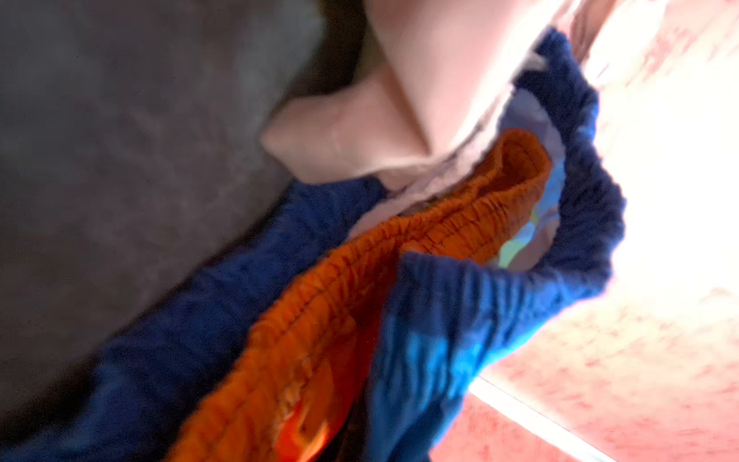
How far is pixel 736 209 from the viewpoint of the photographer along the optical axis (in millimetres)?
337

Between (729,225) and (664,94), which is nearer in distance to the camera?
(664,94)

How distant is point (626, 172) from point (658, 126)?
0.062 metres

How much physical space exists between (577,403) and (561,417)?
0.106 m

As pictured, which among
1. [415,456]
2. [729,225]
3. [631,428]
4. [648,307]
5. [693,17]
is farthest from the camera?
[631,428]

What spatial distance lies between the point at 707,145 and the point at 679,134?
30mm

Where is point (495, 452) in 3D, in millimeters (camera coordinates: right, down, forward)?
(352, 573, 831)

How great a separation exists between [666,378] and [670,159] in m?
0.437

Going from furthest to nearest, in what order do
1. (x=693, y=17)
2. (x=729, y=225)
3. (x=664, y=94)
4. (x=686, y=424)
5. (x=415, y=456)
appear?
(x=686, y=424), (x=729, y=225), (x=664, y=94), (x=693, y=17), (x=415, y=456)

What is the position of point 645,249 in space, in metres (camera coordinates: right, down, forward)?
(0.406, 0.025, 0.418)

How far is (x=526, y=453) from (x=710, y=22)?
3.189ft

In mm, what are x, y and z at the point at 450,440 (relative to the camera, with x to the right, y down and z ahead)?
(227, 539, 832)

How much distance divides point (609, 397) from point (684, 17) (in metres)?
0.705

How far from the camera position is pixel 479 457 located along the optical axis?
32.27 inches

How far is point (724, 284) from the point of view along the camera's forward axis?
0.391 m

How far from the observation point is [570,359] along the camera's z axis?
0.643 m

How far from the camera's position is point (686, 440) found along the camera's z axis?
61.6 centimetres

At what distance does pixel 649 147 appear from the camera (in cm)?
34.6

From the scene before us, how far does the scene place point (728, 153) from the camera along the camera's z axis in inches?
12.30

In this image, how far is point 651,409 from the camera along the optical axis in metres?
0.612

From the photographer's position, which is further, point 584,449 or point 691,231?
point 584,449

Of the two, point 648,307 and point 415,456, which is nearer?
point 415,456

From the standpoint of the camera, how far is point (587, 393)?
68.5 centimetres
